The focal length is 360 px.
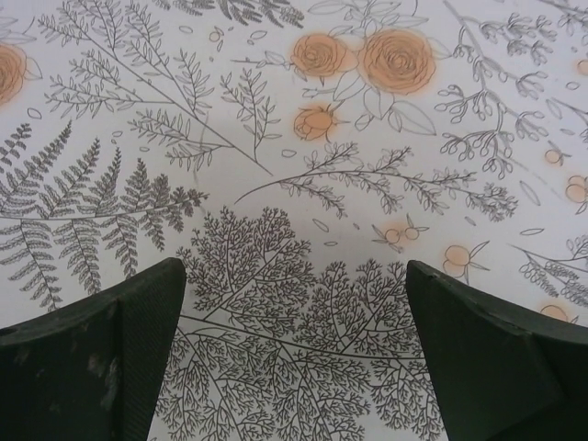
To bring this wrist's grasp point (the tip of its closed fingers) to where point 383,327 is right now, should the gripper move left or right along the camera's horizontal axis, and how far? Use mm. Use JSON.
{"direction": "right", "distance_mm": 40}

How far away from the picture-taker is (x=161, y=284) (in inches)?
4.88

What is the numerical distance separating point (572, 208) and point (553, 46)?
3.48 inches

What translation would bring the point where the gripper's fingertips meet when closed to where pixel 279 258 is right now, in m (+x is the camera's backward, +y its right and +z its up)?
(-0.016, -0.006, 0.002)

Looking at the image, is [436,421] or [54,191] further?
[54,191]

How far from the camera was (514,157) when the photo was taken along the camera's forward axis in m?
0.174

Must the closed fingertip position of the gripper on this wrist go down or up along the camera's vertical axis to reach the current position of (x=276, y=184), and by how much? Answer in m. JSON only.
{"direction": "up", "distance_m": 0.037}

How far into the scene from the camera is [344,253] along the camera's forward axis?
0.165m

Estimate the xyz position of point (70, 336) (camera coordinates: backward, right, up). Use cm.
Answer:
(-7.5, -4.6, -2.4)

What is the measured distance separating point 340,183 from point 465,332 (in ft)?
0.310

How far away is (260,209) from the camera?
0.562ft

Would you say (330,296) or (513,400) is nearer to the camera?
(513,400)

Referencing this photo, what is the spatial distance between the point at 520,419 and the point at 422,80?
0.161 m

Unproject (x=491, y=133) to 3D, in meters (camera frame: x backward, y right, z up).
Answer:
(-0.177, 0.100, 0.043)

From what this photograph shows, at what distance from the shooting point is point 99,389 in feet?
0.283

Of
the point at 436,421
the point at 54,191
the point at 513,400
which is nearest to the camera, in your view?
the point at 513,400

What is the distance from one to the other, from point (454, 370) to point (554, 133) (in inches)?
5.57

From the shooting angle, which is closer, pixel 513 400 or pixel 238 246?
pixel 513 400

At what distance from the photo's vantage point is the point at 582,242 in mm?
164

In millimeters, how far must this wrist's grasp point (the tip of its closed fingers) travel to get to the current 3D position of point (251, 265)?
25

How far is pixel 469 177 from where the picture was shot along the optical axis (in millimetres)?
172

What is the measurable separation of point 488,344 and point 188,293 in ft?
0.400

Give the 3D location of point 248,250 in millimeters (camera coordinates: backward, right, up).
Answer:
(-167, -19, -13)

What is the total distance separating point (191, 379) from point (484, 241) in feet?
0.477

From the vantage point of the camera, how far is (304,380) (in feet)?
0.503

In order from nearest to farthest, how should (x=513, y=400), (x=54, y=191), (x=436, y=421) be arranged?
(x=513, y=400)
(x=436, y=421)
(x=54, y=191)

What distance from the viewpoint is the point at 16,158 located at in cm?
18.1
